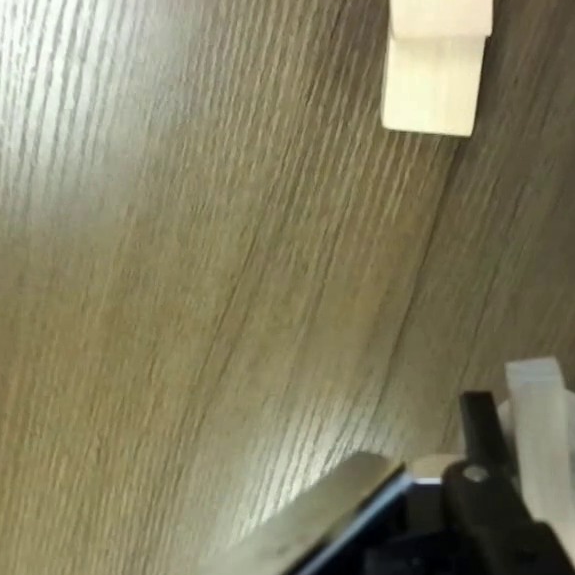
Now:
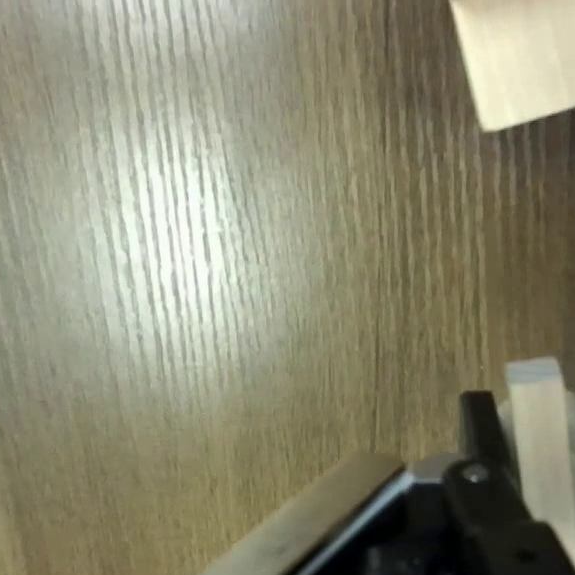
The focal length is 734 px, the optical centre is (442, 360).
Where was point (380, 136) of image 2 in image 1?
[306, 91]
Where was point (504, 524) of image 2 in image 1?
on the gripper
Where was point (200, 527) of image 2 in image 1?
[60, 335]
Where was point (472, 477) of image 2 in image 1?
on the gripper
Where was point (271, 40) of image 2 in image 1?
out of view
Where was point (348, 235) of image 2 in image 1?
[259, 153]
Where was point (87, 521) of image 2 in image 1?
out of view
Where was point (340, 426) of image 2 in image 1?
[205, 291]
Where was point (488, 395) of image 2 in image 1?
on the gripper
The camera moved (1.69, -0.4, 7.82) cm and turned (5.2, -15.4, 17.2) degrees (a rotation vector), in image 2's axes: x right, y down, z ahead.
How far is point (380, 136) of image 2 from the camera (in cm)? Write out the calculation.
In image 1: (306, 91)
Lens distortion: small
Corrected for the turn = (306, 91) rotated by (-5.2, 15.4, -17.2) degrees = (443, 190)
Parallax in x = 443 - 380 = 63 px
Pixels from centre = 443 - 442 = 1 px
Depth = (focal length · move right - pixels from centre · move ahead) / parallax = (734 · 1.69 - 1 · 7.82) / 63 = (1240.46 - 7.82) / 63 = 1232.64 / 63 = 19.6 cm
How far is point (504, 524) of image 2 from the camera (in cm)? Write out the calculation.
In image 1: it moves with the camera, so can't triangulate
Estimated depth ≈ 10.5 cm
